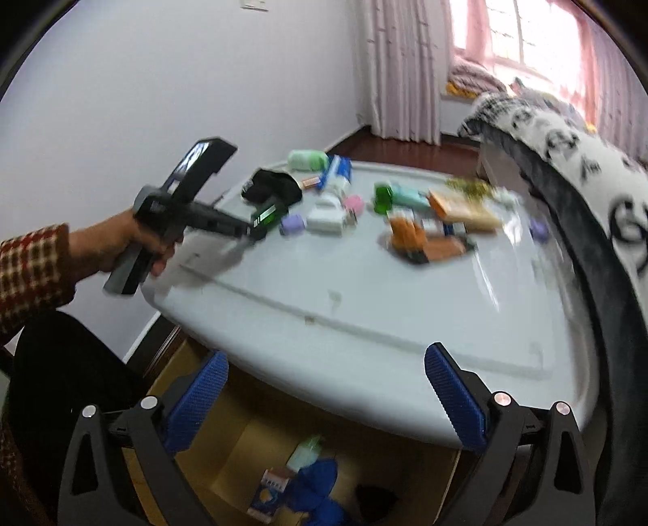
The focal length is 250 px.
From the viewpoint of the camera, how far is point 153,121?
42.9 centimetres

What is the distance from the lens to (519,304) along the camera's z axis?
21.8cm

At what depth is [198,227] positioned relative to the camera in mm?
223

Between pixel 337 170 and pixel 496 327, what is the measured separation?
366mm

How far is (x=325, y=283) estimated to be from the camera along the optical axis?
274 mm

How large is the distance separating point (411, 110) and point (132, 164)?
1.916m

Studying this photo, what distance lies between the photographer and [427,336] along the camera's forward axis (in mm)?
213

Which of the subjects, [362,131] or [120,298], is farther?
[362,131]

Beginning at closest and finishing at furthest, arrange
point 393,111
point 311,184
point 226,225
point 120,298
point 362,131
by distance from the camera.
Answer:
1. point 226,225
2. point 311,184
3. point 120,298
4. point 393,111
5. point 362,131

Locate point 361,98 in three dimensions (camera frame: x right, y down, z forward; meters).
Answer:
(0.286, -1.506, 1.644)

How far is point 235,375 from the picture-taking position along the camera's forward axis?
40.1 cm

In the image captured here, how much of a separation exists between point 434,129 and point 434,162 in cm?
45.8

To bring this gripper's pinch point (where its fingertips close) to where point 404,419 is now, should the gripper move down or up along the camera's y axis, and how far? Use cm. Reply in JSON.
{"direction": "down", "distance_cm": 7.1}

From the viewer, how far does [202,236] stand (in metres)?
0.373

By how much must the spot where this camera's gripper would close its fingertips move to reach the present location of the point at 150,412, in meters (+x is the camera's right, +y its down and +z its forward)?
(-0.059, 0.006, -0.072)

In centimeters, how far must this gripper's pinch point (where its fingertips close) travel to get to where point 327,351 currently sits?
9.0

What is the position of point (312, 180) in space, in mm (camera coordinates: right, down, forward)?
(-28, -185, 435)

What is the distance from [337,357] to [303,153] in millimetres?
428

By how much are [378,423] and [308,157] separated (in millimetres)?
479

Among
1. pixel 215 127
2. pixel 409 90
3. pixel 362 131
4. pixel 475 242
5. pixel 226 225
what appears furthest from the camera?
pixel 362 131

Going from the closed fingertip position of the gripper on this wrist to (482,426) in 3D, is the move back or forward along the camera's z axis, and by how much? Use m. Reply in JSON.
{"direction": "back", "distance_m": 0.071}

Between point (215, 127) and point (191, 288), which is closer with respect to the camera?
point (191, 288)

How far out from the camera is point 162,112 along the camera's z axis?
1.443ft

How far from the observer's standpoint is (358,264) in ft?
0.954

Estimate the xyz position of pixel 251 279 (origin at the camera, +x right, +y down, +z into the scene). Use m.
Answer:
(-0.090, -0.001, 0.290)

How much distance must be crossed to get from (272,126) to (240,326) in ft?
3.144

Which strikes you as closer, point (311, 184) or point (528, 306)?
point (528, 306)
